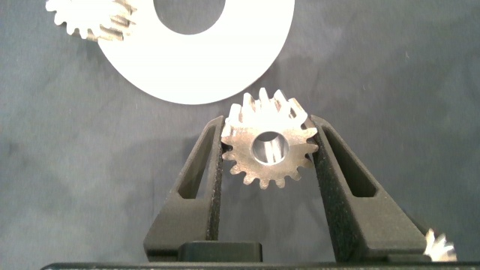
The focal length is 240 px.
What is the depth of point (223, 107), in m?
0.18
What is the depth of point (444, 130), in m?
0.18
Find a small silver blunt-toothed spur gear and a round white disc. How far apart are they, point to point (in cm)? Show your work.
Small silver blunt-toothed spur gear: pixel (280, 154), depth ≈ 10.9 cm
Round white disc: pixel (190, 68), depth ≈ 16.8 cm
Offset across the image ≈ 7.6 cm
Depth offset = 16.8 − 10.9 = 5.9 cm
Total distance = √(offset across the image² + depth offset²) = √(7.6² + 5.9²) = 9.6 cm
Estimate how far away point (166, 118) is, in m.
0.18
